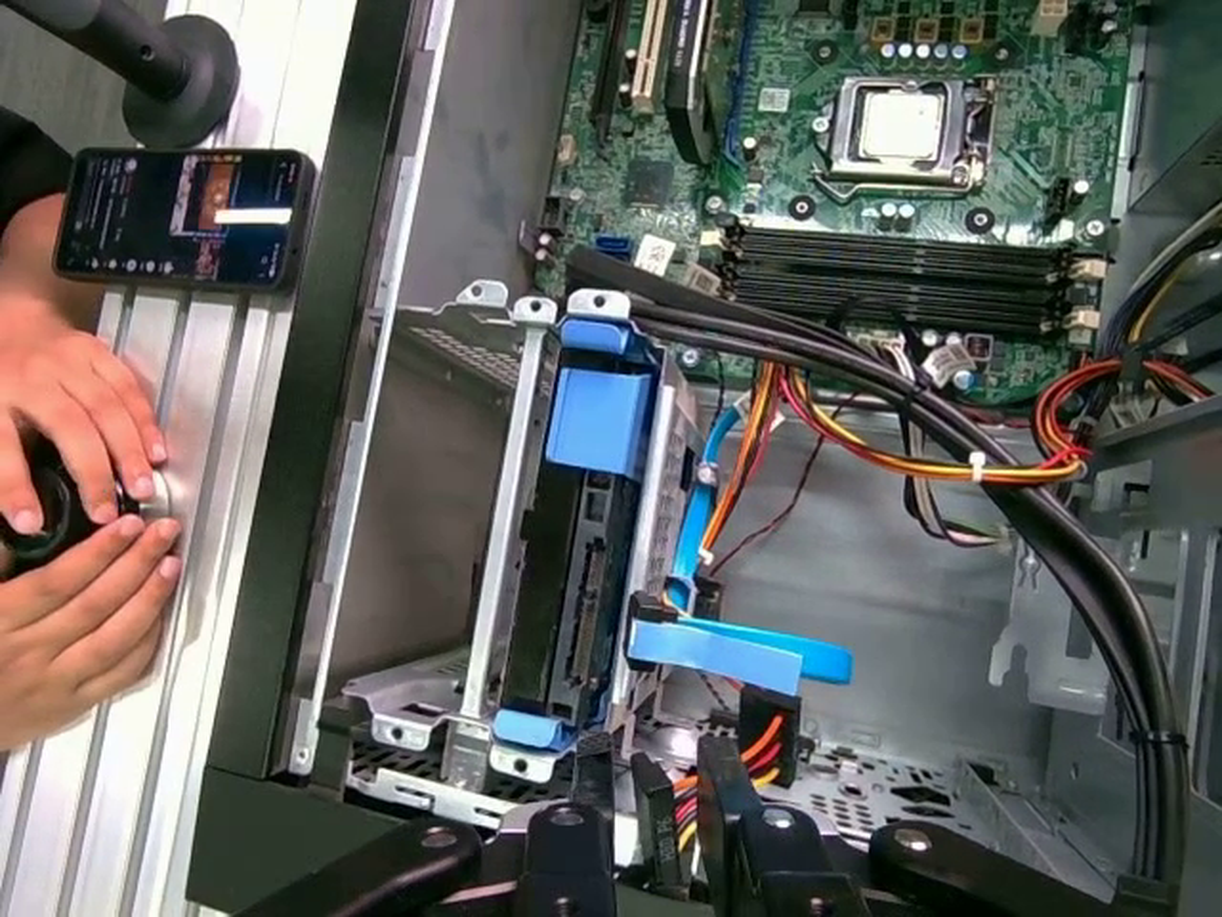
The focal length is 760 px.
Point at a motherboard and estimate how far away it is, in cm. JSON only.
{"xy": [867, 167], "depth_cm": 33.0}
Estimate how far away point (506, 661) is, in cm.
20.4
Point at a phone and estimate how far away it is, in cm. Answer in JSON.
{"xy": [172, 218], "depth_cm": 42.3}
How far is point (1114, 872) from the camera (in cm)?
22.8
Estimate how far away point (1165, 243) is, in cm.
31.3
